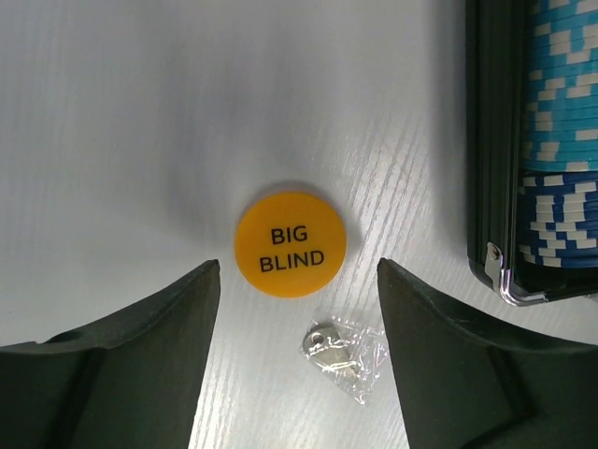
[request] Does a 10 cm opening suffice to grasp the orange BIG BLIND button at (291, 243) across its width?
[reply] Yep.
[request] Calculate the distance from the orange BIG BLIND button at (291, 243) to the table at (113, 112). Report lengths in cm. Answer in a sentence.
[reply] They're about 8.5 cm apart.
